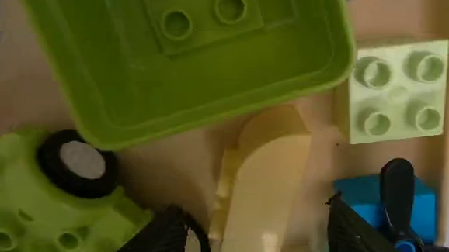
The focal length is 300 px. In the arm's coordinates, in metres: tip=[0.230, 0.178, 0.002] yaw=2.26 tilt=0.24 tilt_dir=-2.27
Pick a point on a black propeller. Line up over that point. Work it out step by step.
Black propeller: at (399, 214)
Where the gripper would land: (256, 218)
Offset right in the image ≈ 0.048 m
Offset up in the image ≈ -0.003 m
Image right, in the arm's axes = (cos(yaw), sin(yaw)) = (cos(2.26), sin(2.26)) = (-0.636, 0.772)
Image up, in the arm's axes = (-sin(yaw), cos(yaw)) = (-0.772, -0.636)
Move = offset right * image right + offset up * image up = 0.048 * (-0.636, 0.772) + (-0.003) * (-0.772, -0.636) = (-0.028, 0.039) m
Goal = tip + move = (0.230, 0.178) + (-0.028, 0.039) = (0.202, 0.217) m
Distance to move = sqrt((-0.028)^2 + 0.039^2) = 0.048 m
Lined up already (within 0.02 m)? 0.048 >= 0.02, so no
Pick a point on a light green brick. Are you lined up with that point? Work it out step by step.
Light green brick: at (399, 90)
Where the gripper would land: (256, 218)
Offset right in the image ≈ 0.045 m
Offset up in the image ≈ 0.038 m
Image right, in the arm's axes = (cos(yaw), sin(yaw)) = (cos(2.26), sin(2.26)) = (-0.636, 0.772)
Image up, in the arm's axes = (-sin(yaw), cos(yaw)) = (-0.772, -0.636)
Move = offset right * image right + offset up * image up = 0.045 * (-0.636, 0.772) + 0.038 * (-0.772, -0.636) = (-0.058, 0.011) m
Goal = tip + move = (0.230, 0.178) + (-0.058, 0.011) = (0.172, 0.189) m
Distance to move = sqrt((-0.058)^2 + 0.011^2) = 0.059 m
Lined up (within 0.02 m)? 0.059 >= 0.02, so no
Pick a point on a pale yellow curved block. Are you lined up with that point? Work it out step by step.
Pale yellow curved block: at (266, 199)
Where the gripper would land: (256, 218)
Offset right in the image ≈ 0.003 m
Offset up in the image ≈ 0.007 m
Image right, in the arm's axes = (cos(yaw), sin(yaw)) = (cos(2.26), sin(2.26)) = (-0.636, 0.772)
Image up, in the arm's axes = (-sin(yaw), cos(yaw)) = (-0.772, -0.636)
Move = offset right * image right + offset up * image up = 0.003 * (-0.636, 0.772) + 0.007 * (-0.772, -0.636) = (-0.007, -0.002) m
Goal = tip + move = (0.230, 0.178) + (-0.007, -0.002) = (0.223, 0.176) m
Distance to move = sqrt((-0.007)^2 + (-0.002)^2) = 0.007 m
Lined up (within 0.02 m)? 0.007 < 0.02, so yes
